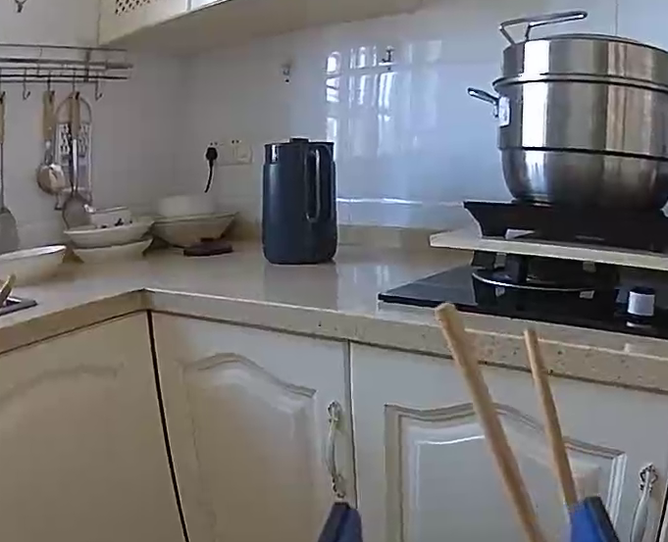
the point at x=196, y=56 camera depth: 165 cm
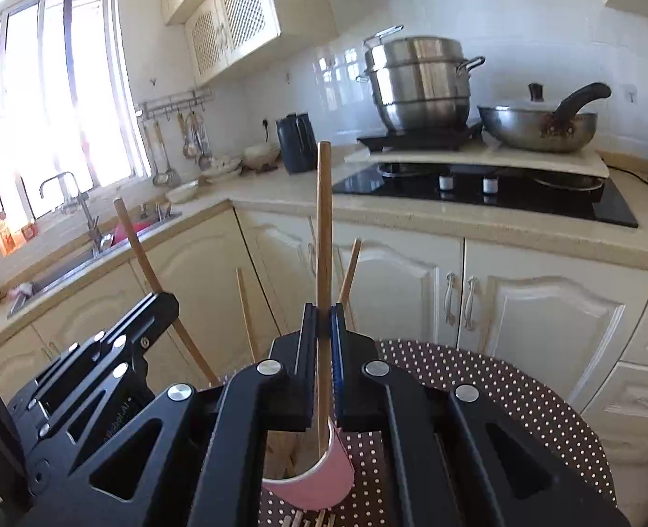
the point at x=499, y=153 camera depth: 49 cm
